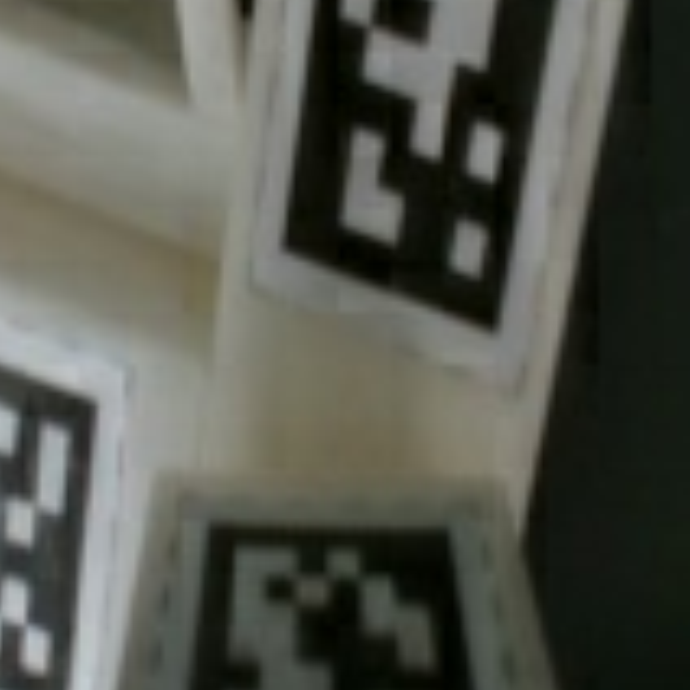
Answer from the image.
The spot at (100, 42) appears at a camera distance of 9cm.
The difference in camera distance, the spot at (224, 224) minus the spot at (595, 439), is -11cm.
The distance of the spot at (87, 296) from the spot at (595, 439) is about 14cm.
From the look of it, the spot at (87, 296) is 9cm from the camera.
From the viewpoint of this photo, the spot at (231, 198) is 9cm away.
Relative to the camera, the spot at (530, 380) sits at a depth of 9cm.
